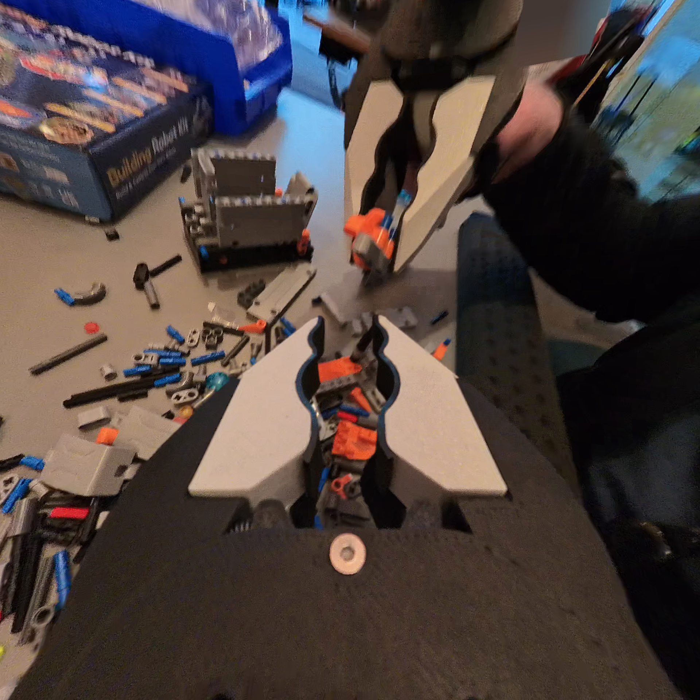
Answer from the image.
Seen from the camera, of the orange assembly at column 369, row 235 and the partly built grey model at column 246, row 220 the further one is the partly built grey model.
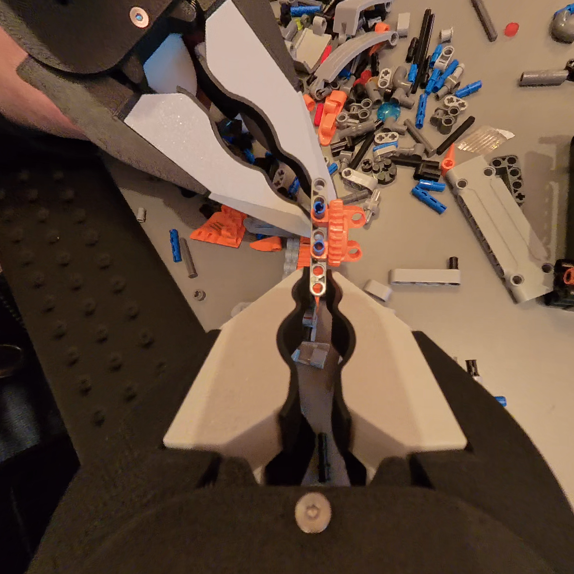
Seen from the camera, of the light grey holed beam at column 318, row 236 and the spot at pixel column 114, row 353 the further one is the spot at pixel column 114, row 353.
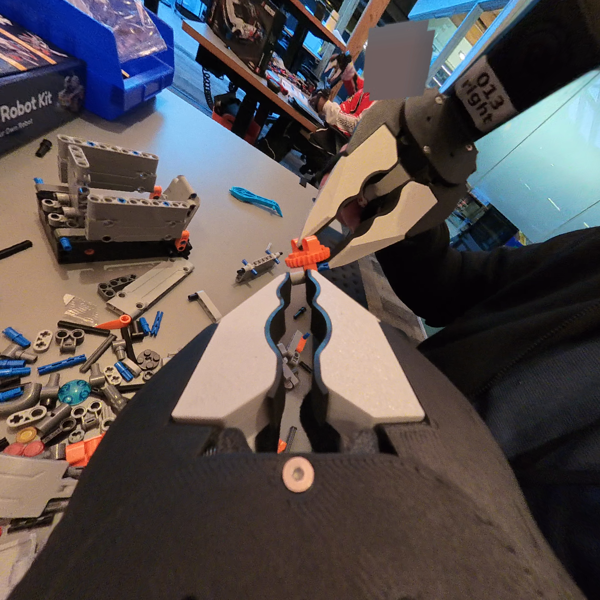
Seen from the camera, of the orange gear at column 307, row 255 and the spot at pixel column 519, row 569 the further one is the orange gear at column 307, row 255.
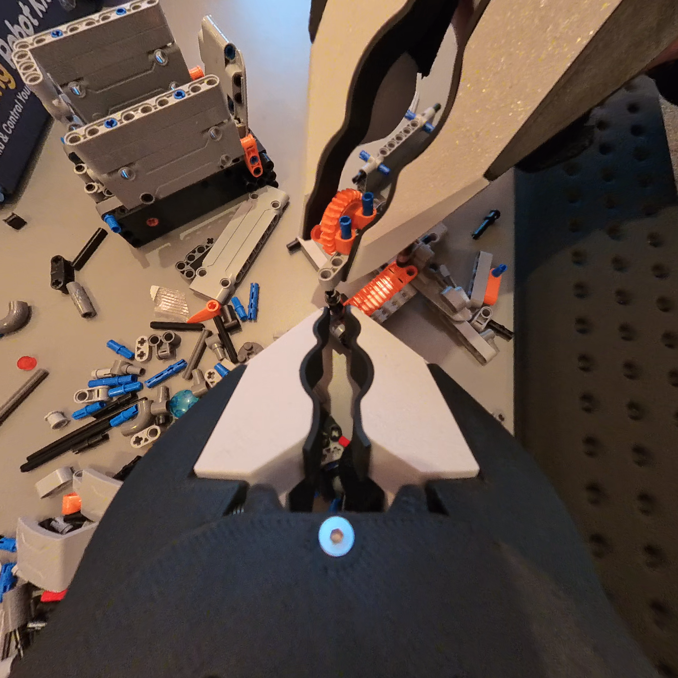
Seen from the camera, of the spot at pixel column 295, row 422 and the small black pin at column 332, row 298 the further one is the small black pin at column 332, row 298.
